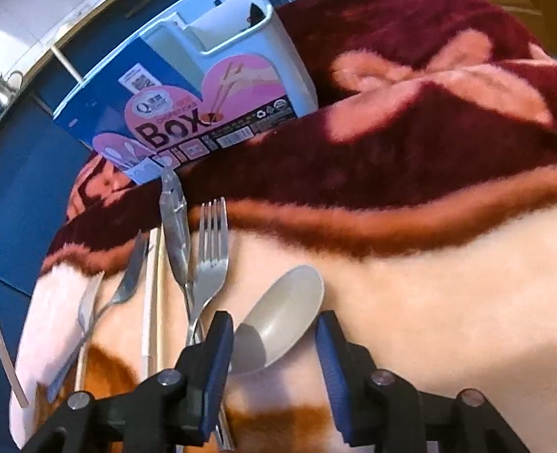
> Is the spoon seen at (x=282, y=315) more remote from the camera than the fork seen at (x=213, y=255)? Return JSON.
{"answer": false}
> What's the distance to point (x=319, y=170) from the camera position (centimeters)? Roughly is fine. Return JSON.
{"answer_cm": 17}
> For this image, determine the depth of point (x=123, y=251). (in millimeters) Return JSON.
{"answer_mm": 221}
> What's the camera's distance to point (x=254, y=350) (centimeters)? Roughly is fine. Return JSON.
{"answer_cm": 12}
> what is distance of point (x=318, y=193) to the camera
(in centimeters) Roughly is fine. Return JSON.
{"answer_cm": 16}
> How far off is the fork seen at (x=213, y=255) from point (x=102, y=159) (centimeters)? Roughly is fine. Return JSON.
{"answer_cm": 32}
